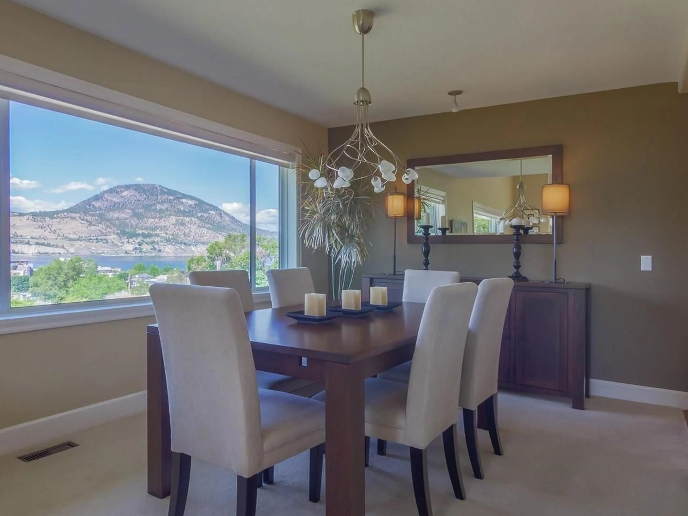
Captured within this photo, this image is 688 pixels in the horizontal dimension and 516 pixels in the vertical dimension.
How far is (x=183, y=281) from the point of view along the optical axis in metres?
3.80

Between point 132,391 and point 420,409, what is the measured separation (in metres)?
2.30

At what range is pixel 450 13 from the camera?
2.75 meters

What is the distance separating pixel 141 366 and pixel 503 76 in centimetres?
333

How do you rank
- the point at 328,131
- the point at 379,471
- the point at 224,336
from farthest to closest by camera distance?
the point at 328,131 > the point at 379,471 > the point at 224,336

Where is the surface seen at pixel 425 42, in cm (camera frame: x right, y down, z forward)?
(49, -131, 311)

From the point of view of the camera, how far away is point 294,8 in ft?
8.79

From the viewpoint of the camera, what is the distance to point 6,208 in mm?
2700

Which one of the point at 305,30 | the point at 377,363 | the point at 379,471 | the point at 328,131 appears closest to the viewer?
the point at 377,363

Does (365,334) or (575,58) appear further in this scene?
(575,58)

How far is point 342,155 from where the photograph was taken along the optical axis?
16.8ft

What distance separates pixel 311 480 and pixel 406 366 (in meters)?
0.87

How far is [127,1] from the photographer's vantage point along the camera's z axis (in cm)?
259

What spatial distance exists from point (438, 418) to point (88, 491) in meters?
1.62

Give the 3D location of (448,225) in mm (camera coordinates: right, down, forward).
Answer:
(950, -291, 4612)

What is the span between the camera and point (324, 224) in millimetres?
4626

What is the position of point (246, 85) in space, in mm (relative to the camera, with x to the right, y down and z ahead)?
(-767, -1347, 3903)

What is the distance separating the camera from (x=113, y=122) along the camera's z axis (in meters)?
3.25

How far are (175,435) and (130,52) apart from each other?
8.47 ft

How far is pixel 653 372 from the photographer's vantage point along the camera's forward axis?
12.5 ft

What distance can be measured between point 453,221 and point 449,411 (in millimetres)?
2765

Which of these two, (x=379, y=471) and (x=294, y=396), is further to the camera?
(x=379, y=471)

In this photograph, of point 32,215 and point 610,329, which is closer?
point 32,215
